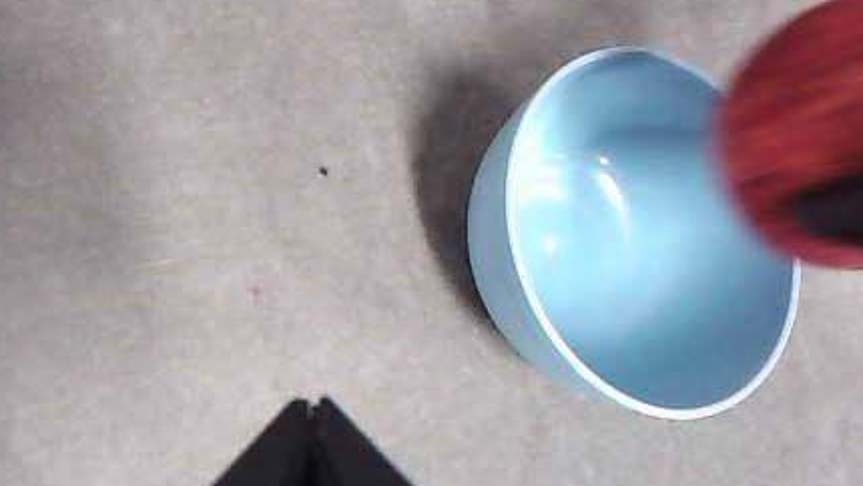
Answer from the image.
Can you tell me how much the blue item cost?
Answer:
I can't tell what it cost just from looking at it.
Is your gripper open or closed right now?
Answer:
My gripper looks closed, with its two black fingertips nearly touching.
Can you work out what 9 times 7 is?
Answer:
It's 63
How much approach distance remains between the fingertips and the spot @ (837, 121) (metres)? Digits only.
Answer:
0.097
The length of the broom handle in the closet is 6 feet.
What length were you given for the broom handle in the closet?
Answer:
6 feet
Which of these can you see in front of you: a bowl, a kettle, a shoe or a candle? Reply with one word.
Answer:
Bowl
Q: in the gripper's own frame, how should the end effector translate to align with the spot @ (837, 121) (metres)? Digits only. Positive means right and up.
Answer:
+0.124, +0.023
